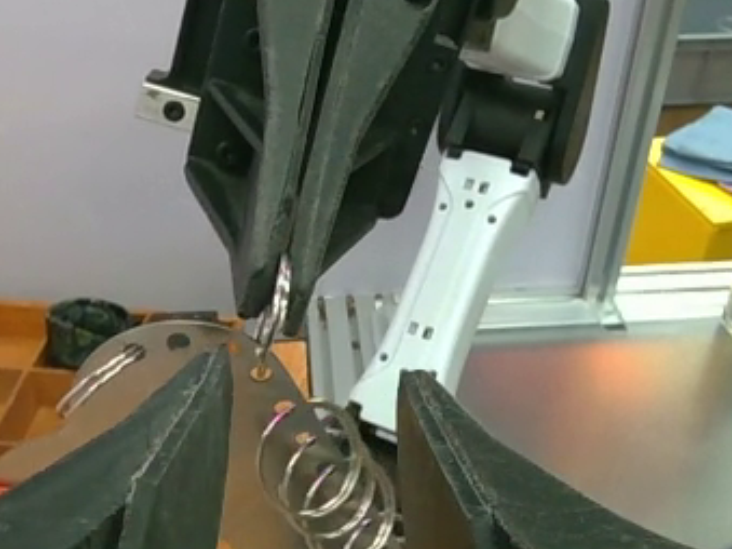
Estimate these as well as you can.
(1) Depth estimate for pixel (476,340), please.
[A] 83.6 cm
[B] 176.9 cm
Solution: A
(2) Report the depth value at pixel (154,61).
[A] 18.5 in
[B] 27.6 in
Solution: B
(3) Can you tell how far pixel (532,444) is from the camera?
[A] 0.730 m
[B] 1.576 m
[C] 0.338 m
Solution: A
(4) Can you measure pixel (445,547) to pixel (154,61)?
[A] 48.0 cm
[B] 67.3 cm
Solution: B
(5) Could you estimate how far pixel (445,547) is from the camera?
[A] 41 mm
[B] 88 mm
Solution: B
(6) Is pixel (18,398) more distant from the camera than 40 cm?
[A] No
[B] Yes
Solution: B
